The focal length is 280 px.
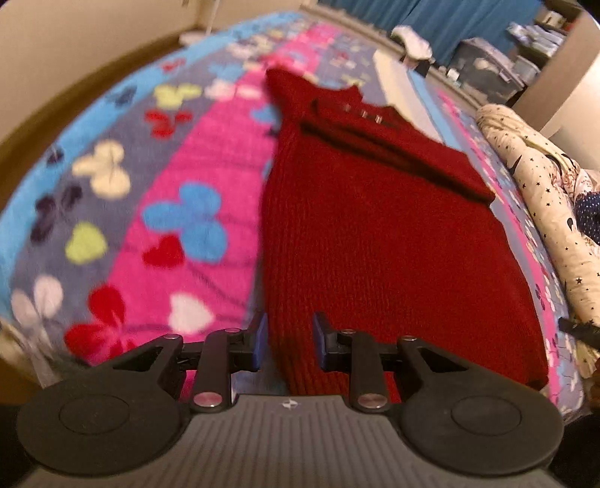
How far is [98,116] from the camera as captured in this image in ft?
0.804

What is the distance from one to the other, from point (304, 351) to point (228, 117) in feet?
0.954

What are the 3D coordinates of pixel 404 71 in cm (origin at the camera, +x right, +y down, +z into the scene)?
(58.3, -92.7, 114.5)

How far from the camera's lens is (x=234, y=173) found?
0.885 feet

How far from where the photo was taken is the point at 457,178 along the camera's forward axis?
1.393 feet

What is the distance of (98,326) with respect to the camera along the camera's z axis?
0.156 m

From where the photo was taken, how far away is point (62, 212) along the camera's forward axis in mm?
177

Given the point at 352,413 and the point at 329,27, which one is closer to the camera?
the point at 352,413

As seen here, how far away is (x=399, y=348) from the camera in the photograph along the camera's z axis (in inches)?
3.52

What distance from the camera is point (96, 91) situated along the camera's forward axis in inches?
37.26

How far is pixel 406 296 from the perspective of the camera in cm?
25.5

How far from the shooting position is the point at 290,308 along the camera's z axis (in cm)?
19.7

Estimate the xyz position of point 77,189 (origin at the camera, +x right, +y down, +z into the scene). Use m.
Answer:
(-0.192, -0.054, 0.191)

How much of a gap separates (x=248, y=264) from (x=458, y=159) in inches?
20.30

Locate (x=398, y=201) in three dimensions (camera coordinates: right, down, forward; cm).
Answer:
(13.8, -6.4, 34.1)

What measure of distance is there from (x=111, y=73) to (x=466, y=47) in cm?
279.2

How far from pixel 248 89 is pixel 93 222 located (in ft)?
1.041

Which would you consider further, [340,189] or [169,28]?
[169,28]

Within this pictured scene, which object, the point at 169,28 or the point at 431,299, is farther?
the point at 169,28

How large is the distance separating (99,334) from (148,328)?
1.51 inches

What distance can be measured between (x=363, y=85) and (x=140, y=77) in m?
0.570

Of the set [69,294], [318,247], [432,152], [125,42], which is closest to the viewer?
[69,294]

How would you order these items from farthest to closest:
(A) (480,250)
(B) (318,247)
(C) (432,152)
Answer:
(C) (432,152), (A) (480,250), (B) (318,247)
